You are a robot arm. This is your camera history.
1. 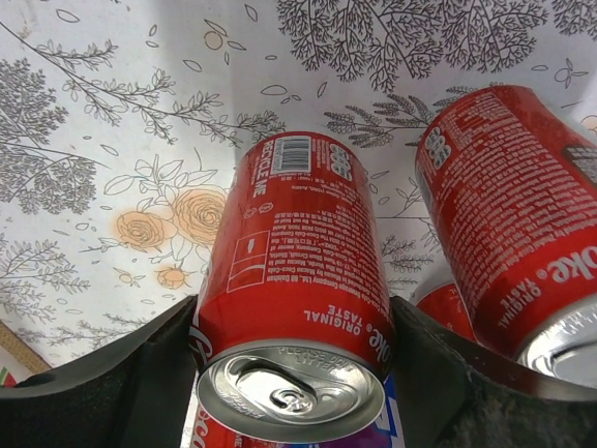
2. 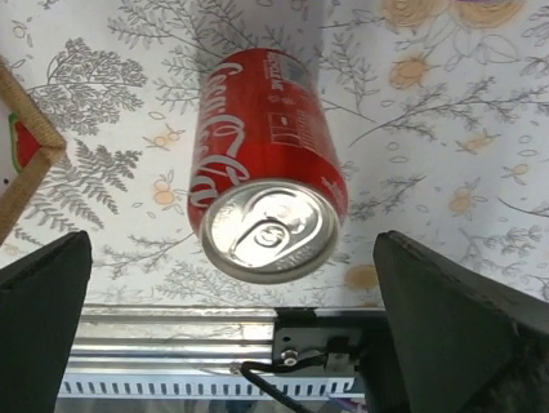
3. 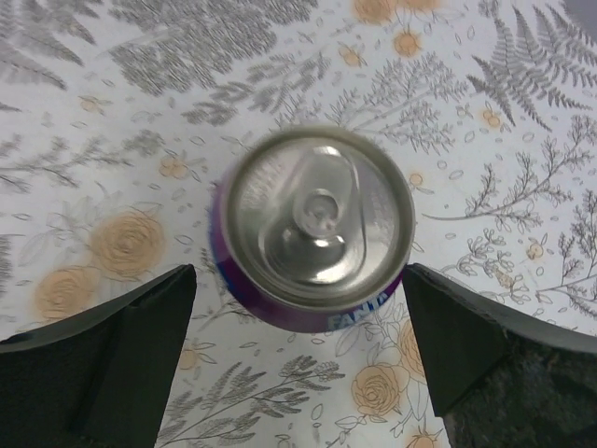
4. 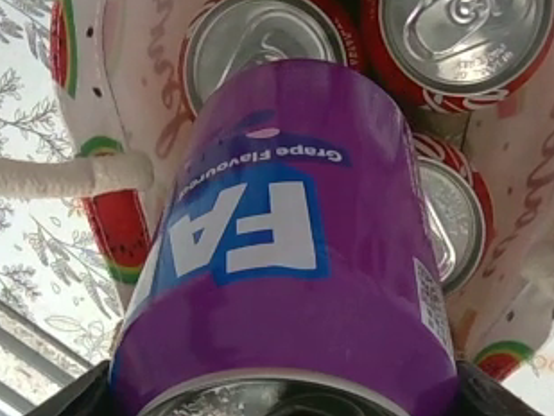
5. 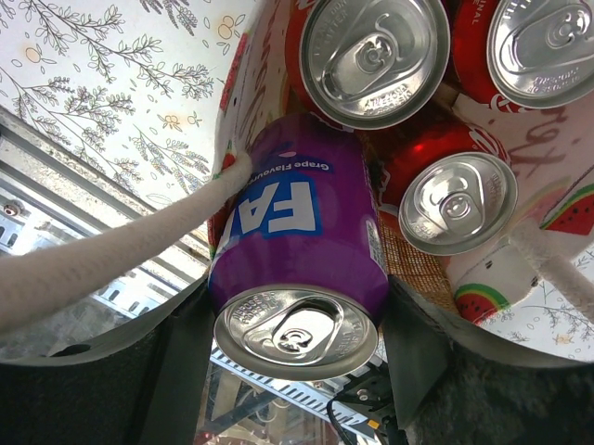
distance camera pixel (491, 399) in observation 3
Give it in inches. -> 3.2 inches
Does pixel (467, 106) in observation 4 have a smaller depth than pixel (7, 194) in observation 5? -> yes
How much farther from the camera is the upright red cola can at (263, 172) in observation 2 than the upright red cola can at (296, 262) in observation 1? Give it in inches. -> 2.7 inches
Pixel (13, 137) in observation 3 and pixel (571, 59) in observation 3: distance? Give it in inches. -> 15.5 inches
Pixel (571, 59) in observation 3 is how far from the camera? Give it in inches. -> 11.1 inches
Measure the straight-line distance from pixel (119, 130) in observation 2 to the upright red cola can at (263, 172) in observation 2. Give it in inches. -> 5.7 inches
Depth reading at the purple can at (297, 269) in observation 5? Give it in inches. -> 4.1 inches
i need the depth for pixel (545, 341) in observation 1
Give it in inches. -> 4.1 inches
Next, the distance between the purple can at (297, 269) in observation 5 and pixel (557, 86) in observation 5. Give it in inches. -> 4.8 inches
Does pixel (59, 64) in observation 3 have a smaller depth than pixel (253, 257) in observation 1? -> no
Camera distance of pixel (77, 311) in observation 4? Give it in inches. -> 15.1 inches
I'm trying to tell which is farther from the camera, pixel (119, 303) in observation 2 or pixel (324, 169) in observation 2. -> pixel (119, 303) in observation 2
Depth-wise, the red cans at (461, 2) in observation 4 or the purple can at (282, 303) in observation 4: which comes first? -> the purple can
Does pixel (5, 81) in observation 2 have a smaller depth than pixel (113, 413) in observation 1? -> no
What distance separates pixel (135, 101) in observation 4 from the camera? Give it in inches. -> 9.4 inches
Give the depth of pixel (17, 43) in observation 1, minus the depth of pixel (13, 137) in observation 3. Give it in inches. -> -1.8 inches
